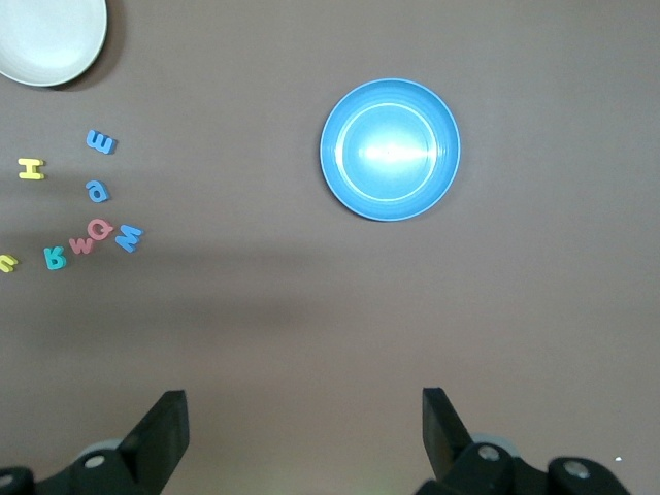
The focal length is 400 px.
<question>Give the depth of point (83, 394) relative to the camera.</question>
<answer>It's roughly 64.6 centimetres from the lens.</answer>
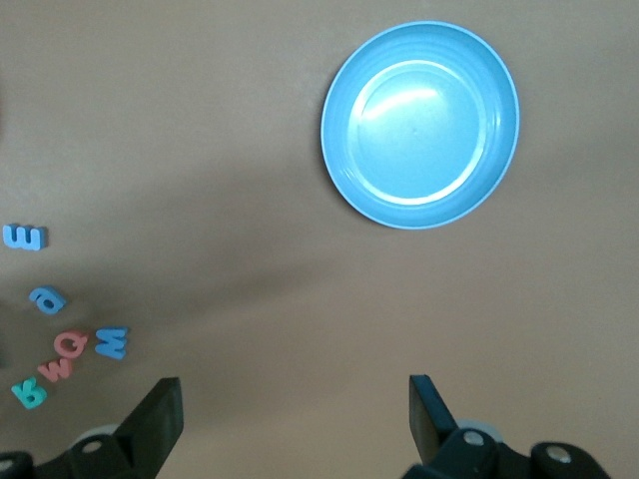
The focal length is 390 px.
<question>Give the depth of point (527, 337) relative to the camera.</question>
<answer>It's roughly 47.4 centimetres from the lens.</answer>
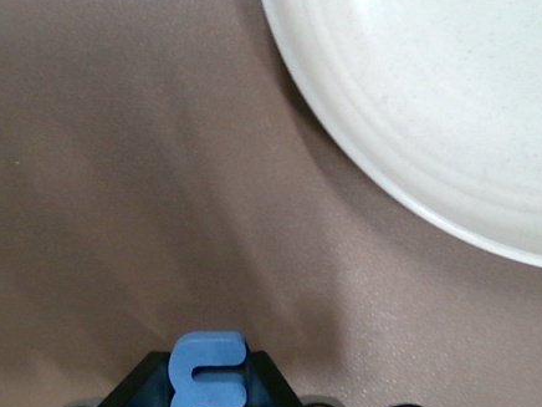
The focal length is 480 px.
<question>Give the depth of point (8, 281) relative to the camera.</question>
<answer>It's roughly 14.6 centimetres from the lens.</answer>
